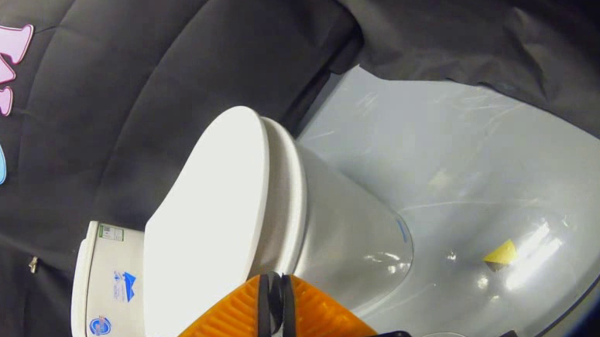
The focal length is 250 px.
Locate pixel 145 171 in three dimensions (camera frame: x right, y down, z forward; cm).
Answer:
(-59.0, 1.5, 82.5)

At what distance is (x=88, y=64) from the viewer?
47.3cm

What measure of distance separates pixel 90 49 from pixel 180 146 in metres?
0.529

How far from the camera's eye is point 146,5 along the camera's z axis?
1.474ft

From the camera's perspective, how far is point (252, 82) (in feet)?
2.631

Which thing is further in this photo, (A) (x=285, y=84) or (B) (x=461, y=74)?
(A) (x=285, y=84)

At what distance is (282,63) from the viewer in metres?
0.804

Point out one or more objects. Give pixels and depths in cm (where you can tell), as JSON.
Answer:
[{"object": "glossy pale floor", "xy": [468, 181], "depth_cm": 50.2}, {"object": "bowl", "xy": [351, 235]}, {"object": "black cloth wall", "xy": [142, 80], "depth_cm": 61.1}, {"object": "seat", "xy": [288, 196]}, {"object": "tank", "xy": [108, 285], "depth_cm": 35.5}]

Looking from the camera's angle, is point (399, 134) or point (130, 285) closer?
point (130, 285)

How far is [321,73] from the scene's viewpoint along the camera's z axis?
930 millimetres

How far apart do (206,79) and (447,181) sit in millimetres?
777

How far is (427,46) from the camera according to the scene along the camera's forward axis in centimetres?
62.8

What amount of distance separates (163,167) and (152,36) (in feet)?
1.829

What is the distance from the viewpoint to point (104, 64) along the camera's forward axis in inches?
19.86

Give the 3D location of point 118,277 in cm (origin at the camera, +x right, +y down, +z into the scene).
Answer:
(-39.4, 28.3, 38.7)

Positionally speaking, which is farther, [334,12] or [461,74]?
[334,12]

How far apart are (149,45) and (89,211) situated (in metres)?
0.837

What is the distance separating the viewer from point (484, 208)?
44.5 centimetres
